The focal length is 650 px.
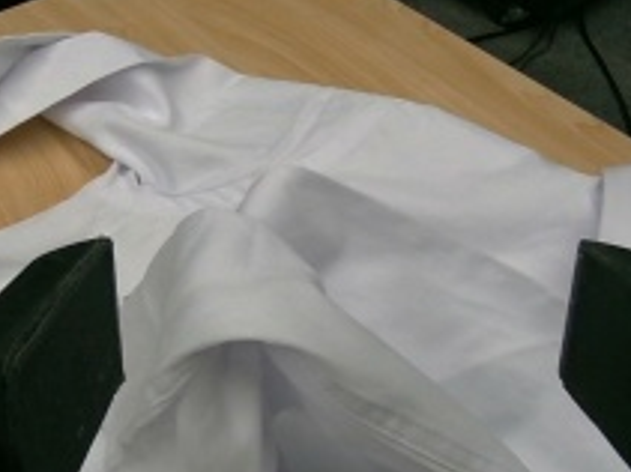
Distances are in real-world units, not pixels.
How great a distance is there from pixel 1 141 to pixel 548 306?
30.2 centimetres

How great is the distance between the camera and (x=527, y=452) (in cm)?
23.9

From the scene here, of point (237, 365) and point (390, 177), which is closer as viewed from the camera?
point (237, 365)

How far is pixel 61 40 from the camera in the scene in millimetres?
350

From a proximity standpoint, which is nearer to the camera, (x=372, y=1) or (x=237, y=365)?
(x=237, y=365)

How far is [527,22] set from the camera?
1.55m

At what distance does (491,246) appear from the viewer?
30.4 cm

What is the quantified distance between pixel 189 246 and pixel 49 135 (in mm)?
233

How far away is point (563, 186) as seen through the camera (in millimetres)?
305

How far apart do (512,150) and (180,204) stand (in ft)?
0.55

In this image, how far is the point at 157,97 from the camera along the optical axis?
0.36 meters

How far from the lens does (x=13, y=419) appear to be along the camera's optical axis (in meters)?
0.06

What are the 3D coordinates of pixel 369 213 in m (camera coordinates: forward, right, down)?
(0.215, 0.017, -0.007)

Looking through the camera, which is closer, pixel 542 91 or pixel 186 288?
pixel 186 288

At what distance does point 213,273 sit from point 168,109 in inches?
8.50

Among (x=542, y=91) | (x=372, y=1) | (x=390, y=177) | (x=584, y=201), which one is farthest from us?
(x=372, y=1)

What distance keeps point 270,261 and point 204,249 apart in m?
0.02

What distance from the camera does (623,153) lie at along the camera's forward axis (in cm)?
38.1

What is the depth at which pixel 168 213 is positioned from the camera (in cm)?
31.7

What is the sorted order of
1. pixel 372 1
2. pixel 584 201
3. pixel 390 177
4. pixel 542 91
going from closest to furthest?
1. pixel 584 201
2. pixel 390 177
3. pixel 542 91
4. pixel 372 1

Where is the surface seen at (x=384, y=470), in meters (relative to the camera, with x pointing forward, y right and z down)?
(0.249, 0.026, 0.089)

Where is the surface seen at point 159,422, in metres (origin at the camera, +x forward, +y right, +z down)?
(0.176, -0.043, 0.051)

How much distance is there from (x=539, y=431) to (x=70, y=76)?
284mm
